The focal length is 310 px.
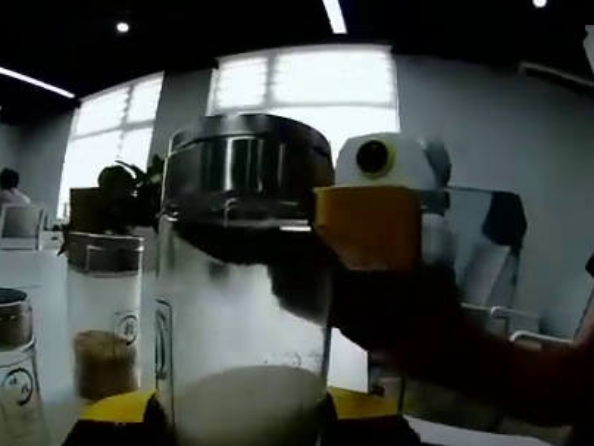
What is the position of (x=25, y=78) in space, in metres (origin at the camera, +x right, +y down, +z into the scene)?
(-2.950, -1.821, 2.228)

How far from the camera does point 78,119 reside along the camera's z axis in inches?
131.83

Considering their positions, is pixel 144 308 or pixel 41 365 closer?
pixel 41 365

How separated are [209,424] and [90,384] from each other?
0.148 metres

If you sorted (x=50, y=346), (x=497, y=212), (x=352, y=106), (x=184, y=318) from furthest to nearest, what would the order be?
(x=352, y=106)
(x=497, y=212)
(x=50, y=346)
(x=184, y=318)

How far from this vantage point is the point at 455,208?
73.85 inches

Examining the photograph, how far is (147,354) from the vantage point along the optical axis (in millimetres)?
263

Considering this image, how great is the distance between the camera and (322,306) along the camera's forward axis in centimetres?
8.7

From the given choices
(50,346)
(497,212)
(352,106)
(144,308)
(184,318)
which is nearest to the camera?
(184,318)

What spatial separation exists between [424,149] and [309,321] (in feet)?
0.497

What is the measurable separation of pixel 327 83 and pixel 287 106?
412 mm

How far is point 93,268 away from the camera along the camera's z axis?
0.156 m

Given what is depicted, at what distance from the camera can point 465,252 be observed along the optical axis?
1831 mm

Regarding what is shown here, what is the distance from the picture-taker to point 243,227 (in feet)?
0.252

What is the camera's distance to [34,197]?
337.9 cm

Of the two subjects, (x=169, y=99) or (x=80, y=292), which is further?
(x=169, y=99)

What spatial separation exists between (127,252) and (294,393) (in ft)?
0.476

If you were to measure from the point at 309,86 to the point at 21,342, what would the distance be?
9.070 ft

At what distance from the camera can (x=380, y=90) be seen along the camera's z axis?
2.375m

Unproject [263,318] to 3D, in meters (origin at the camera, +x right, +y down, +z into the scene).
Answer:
(-0.008, 0.024, 0.076)

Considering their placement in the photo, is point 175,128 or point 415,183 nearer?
point 415,183

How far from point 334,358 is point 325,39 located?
2.826 metres

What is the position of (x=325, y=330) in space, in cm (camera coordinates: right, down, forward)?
(0.9, 3.2, 8.9)
